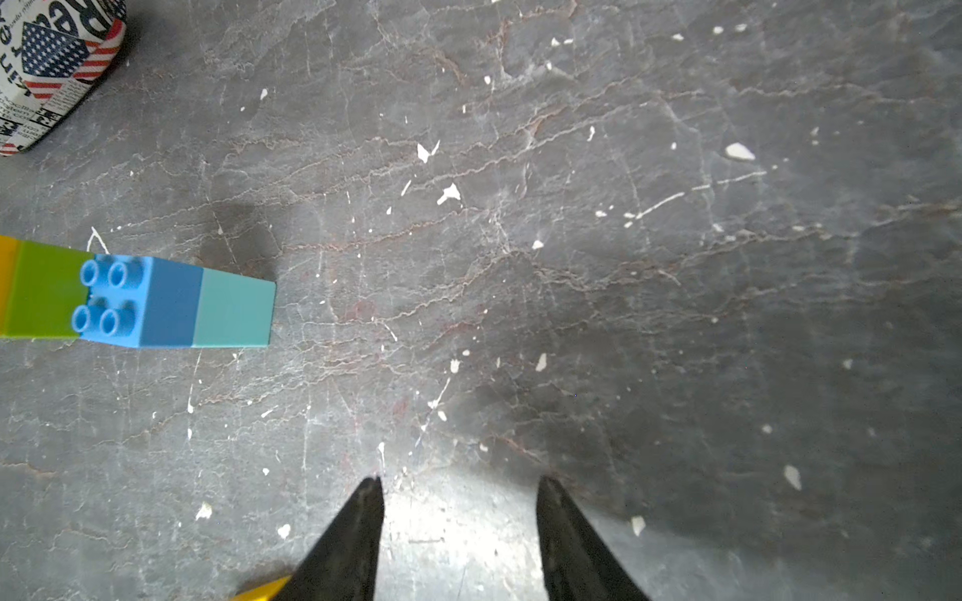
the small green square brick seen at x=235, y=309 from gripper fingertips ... 5.1 in
